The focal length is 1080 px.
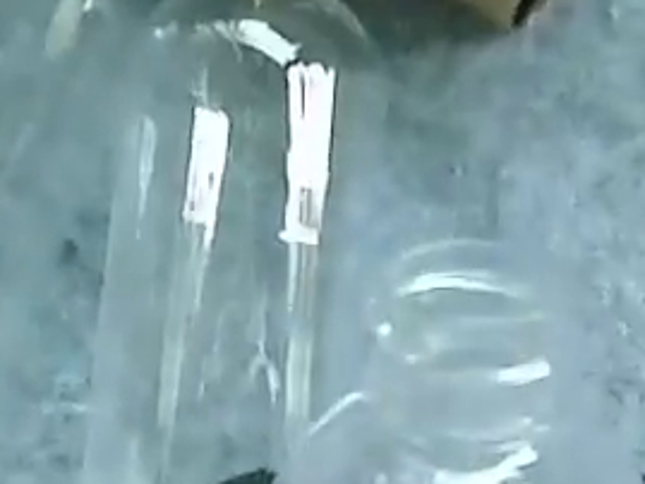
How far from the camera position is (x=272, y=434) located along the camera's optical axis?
0.627 ft

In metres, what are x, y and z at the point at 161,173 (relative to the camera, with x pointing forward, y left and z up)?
(0.195, 0.028, 0.012)

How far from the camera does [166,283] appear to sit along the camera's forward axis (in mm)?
194

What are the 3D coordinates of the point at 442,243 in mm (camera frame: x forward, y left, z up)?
(193, -21, 0)

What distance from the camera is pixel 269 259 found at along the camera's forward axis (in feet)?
0.635

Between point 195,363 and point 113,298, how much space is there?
18 millimetres

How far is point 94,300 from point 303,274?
0.036m

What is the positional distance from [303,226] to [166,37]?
40mm

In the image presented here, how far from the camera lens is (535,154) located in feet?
0.635

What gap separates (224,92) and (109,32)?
2.2 cm

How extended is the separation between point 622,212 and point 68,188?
98mm

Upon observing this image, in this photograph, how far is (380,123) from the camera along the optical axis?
19.5 centimetres

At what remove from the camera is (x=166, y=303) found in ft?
0.634

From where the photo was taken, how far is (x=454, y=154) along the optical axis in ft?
0.636

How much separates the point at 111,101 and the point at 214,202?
0.025 meters

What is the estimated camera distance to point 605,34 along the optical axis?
19.5 cm

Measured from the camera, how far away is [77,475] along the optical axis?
0.191 metres

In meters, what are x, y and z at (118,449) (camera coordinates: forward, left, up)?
(0.191, 0.035, -0.036)
